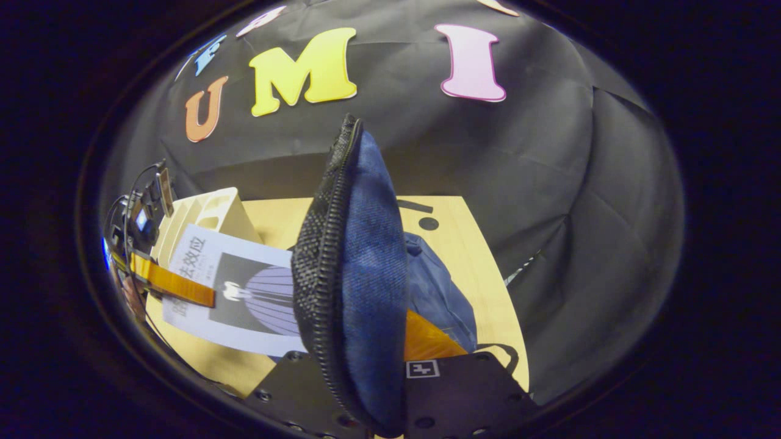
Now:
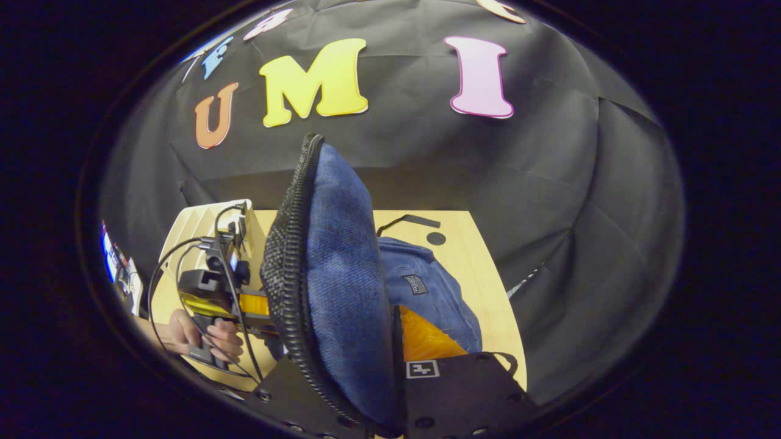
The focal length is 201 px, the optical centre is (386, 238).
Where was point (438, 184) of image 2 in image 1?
[430, 169]
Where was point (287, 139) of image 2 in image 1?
[276, 127]
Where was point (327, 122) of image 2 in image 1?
[315, 108]
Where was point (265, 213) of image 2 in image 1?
[254, 203]
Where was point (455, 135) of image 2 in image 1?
[447, 119]
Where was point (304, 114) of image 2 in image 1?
[292, 102]
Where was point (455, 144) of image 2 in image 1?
[447, 128]
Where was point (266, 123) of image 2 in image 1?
[254, 113]
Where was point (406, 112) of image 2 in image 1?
[395, 96]
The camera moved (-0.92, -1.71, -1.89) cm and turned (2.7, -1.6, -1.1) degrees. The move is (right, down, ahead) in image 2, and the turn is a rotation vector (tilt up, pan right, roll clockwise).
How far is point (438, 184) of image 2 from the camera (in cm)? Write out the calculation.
Same point in image 1: (430, 169)
Lens distortion: too large to triangulate
Depth by eye ~ 59.2 cm
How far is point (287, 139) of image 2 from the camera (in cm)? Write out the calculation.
Same point in image 1: (276, 127)
Lens distortion: too large to triangulate
Depth by eye ~ 51.6 cm
